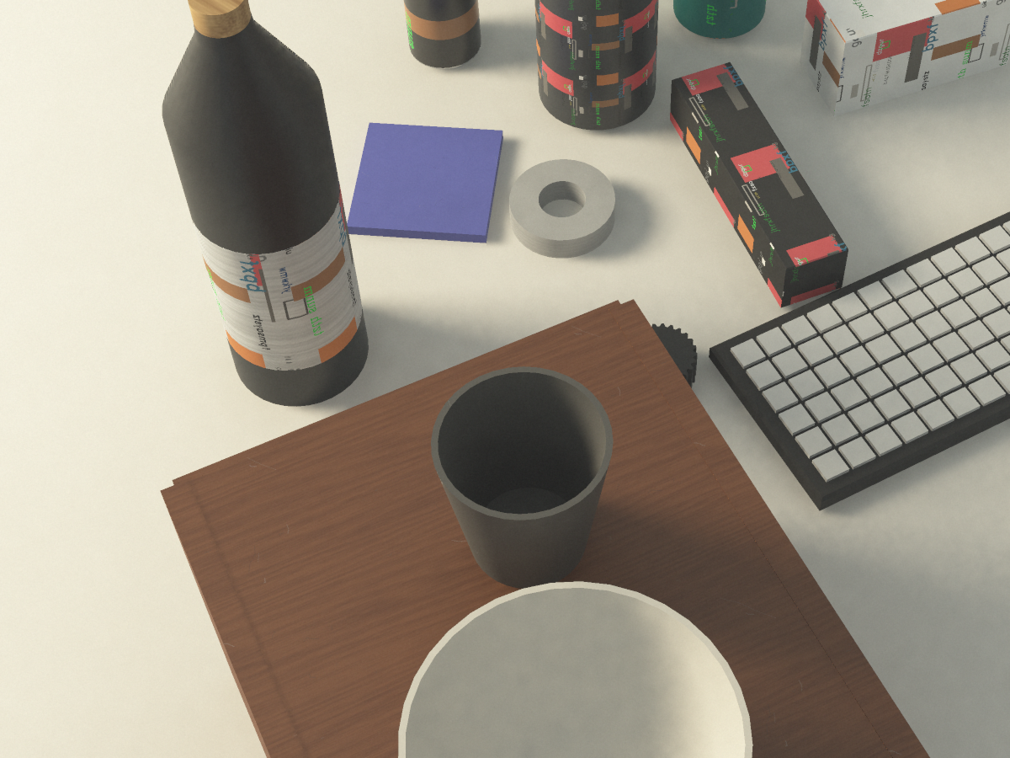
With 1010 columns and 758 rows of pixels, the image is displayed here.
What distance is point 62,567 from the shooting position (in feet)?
3.54

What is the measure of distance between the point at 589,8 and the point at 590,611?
0.52 m

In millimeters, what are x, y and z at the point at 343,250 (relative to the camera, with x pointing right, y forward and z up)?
(-96, 1060, 76)

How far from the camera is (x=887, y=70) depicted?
123.8 cm

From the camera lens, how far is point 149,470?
3.662 ft

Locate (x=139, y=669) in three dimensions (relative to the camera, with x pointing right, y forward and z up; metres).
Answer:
(-0.213, 1.038, -0.169)

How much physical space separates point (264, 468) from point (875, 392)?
1.378 feet

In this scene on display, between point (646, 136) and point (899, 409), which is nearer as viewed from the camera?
point (899, 409)

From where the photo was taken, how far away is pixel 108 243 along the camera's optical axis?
1223 mm

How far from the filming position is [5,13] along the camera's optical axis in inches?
53.44

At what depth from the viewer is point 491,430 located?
818mm

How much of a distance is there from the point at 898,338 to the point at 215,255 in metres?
0.43

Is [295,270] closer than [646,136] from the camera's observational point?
Yes

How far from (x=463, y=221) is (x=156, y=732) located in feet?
1.32

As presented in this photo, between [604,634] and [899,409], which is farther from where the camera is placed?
[899,409]

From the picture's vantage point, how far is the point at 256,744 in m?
1.01

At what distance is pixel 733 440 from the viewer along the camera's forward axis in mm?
1109
